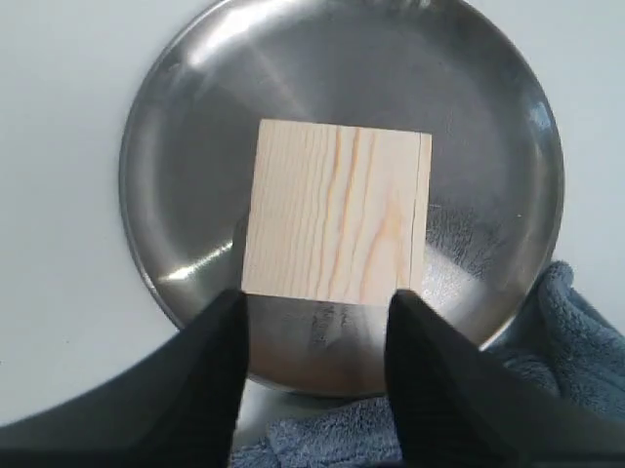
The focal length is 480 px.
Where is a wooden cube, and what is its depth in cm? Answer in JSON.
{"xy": [339, 209], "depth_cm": 21.3}
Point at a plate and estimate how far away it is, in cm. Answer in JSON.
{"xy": [424, 65], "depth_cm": 30.2}
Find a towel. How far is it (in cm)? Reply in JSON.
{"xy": [561, 346], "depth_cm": 24.7}
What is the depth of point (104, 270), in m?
0.29
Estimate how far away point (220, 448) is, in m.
0.09
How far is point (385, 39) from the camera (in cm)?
30.5
